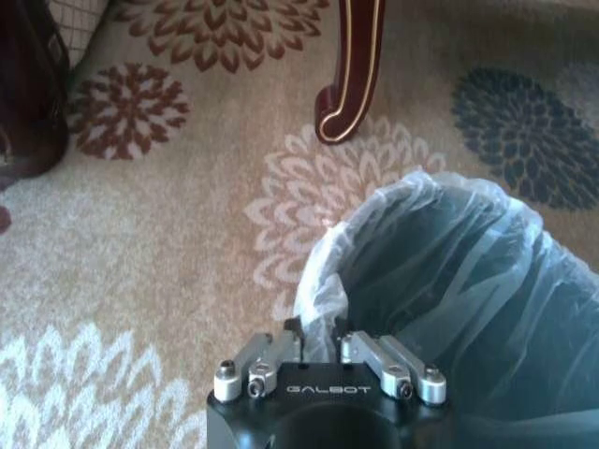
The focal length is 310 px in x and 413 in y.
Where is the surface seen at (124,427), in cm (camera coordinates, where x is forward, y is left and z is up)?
(40.4, 24.1, -20.4)

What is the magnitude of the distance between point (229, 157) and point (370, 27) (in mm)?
324

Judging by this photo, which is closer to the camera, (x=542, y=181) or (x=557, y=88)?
(x=542, y=181)

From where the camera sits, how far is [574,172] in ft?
2.36

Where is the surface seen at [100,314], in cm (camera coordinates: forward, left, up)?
(46.3, 31.3, -10.3)

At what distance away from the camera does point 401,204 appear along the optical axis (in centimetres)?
23.3

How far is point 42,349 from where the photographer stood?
433mm

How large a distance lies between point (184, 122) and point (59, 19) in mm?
245

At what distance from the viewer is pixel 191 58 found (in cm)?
74.8

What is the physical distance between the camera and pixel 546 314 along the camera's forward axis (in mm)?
231

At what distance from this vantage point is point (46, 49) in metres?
0.52

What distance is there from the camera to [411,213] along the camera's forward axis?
0.24m

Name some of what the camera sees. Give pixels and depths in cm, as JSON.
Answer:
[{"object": "translucent white bag", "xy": [449, 253], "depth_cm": 25.4}]

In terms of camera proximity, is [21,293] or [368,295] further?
[21,293]

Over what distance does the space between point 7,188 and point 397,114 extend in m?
0.80

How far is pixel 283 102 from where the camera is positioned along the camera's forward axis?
2.356ft

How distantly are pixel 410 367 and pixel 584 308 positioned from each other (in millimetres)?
175

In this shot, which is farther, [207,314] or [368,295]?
[207,314]
